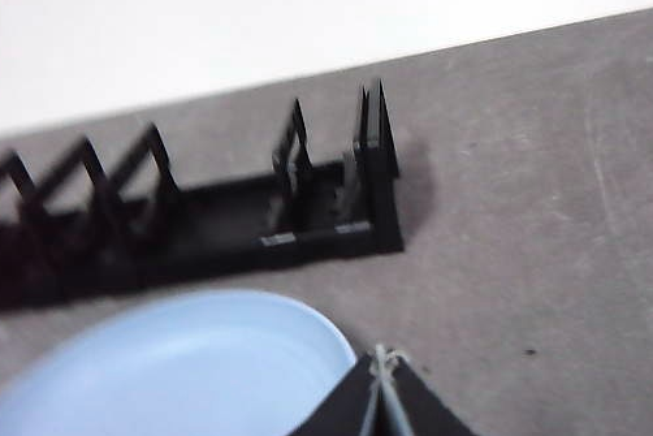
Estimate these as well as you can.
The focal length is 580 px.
Q: Which lateral direction should the end effector move to get clear of the rack at (195,221)?
A: right
Q: Looking at the rack at (195,221), would the blue plate at (156,413) have to come closer to the camera or go farther from it to end up there?
A: farther
Q: To open up space between the gripper and the blue plate at (156,413), which way should the gripper move sideways?
A: right
